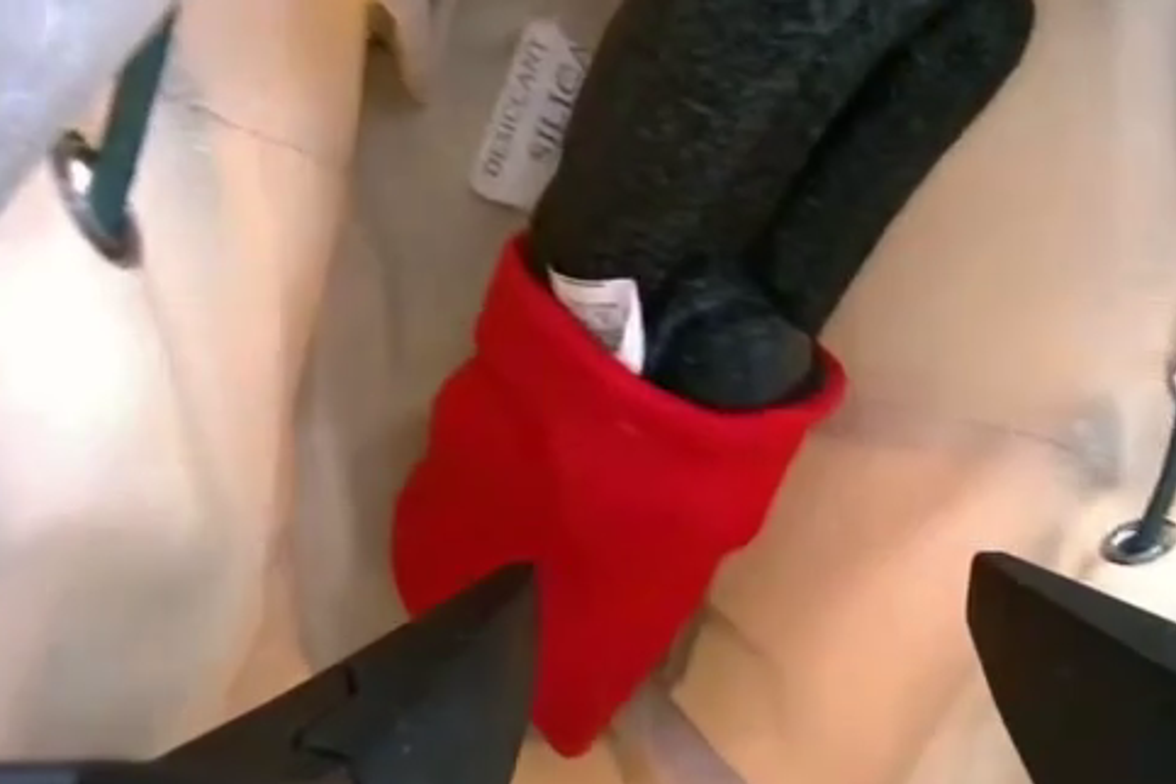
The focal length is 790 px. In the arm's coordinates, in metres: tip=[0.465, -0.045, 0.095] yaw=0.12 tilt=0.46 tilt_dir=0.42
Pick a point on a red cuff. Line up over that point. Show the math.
Red cuff: at (590, 478)
Spot straight below the gripper: (689, 543)
Error right in the image ≈ -0.015 m
Error up in the image ≈ 0.012 m
Image right, in the arm's axes = (cos(yaw), sin(yaw)) = (cos(0.12), sin(0.12)) = (0.993, 0.120)
Image up, in the arm's axes = (-sin(yaw), cos(yaw)) = (-0.120, 0.993)
Move = error right × image right + error up × image up = -0.015 × (0.993, 0.120) + 0.012 × (-0.120, 0.993) = (-0.016, 0.010) m
Target = tip + move = (0.465, -0.045) + (-0.016, 0.010) = (0.449, -0.035) m
Distance to move = √((-0.016)² + 0.010²) = 0.019 m
Lined up before the move (within 0.02 m)? 0.019 < 0.02, so yes
